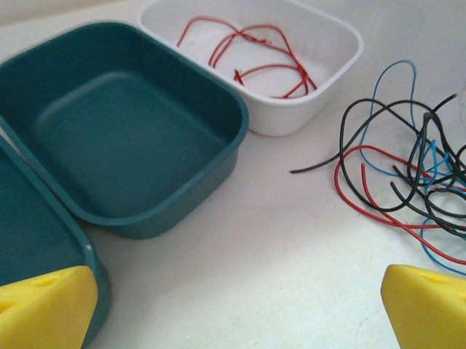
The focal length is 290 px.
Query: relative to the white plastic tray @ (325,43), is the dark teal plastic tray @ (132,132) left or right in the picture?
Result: Left.
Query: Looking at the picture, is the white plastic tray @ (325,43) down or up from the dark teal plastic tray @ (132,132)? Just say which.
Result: Up.
